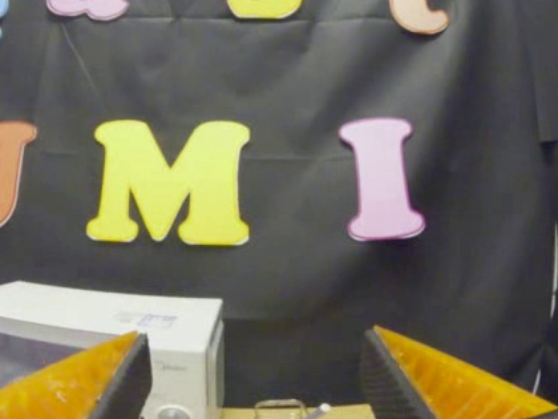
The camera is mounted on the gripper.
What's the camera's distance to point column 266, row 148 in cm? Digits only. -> 94.1
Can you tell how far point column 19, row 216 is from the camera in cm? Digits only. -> 84.5
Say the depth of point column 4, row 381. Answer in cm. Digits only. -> 53.3
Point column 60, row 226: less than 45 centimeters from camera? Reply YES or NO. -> NO
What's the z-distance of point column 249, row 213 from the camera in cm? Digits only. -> 91.8
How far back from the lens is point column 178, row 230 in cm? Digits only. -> 90.0
